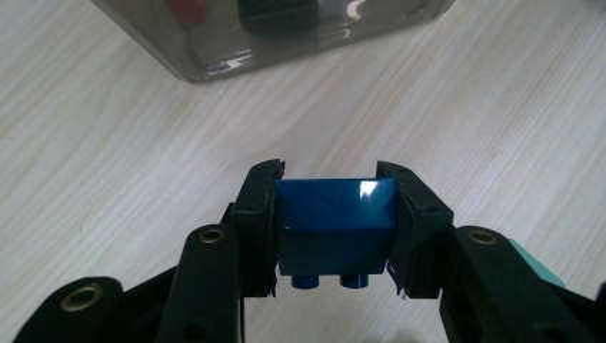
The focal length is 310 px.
The width across the dark blue block seen at 335,213 works out to thirty-two millimetres.
Measured from the camera, the dark blue block seen at 335,213 is eighty-seven millimetres away.
